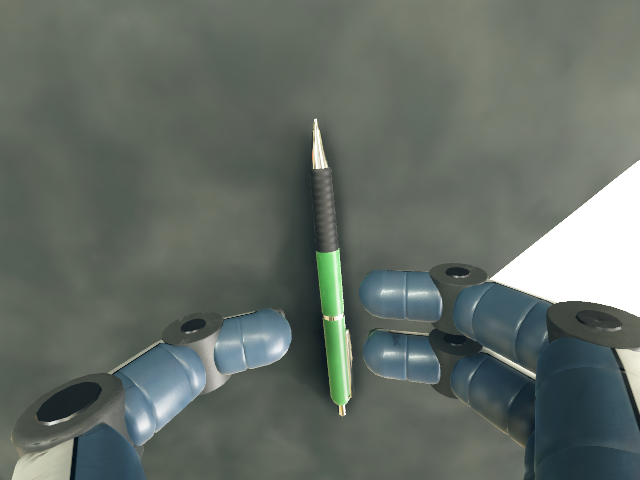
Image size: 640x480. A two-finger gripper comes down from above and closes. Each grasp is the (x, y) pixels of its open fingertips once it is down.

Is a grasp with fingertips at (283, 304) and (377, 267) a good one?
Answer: Yes

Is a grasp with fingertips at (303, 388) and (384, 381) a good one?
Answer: No

